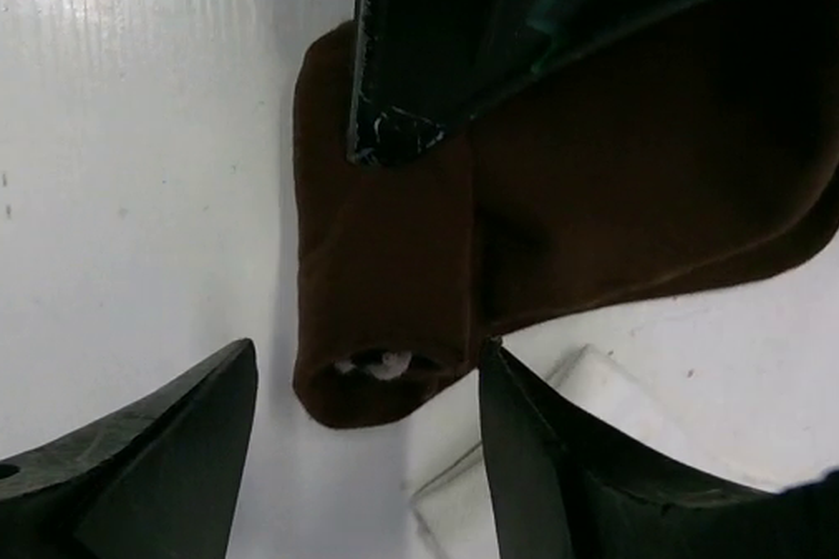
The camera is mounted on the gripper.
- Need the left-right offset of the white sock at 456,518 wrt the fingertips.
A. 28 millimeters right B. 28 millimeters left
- A.
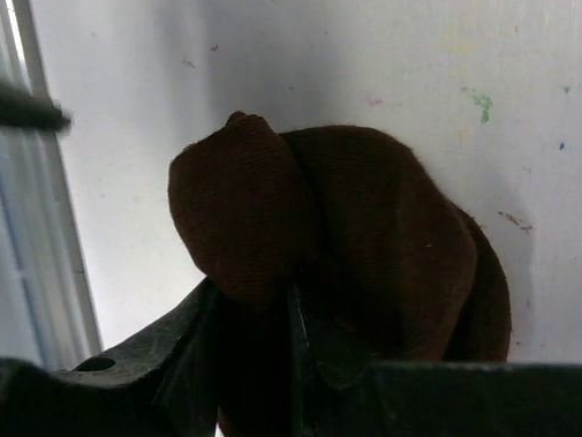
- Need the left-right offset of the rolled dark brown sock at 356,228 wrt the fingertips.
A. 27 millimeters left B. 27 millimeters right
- B.
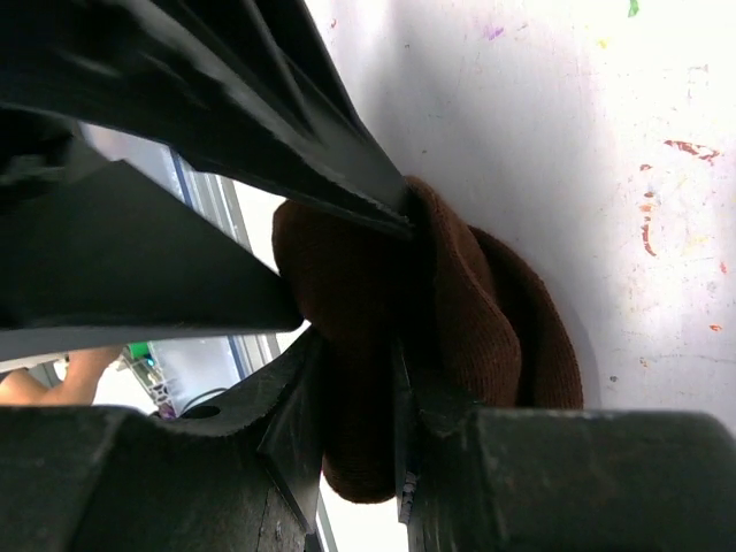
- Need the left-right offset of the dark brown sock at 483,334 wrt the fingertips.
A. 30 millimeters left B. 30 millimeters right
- B.
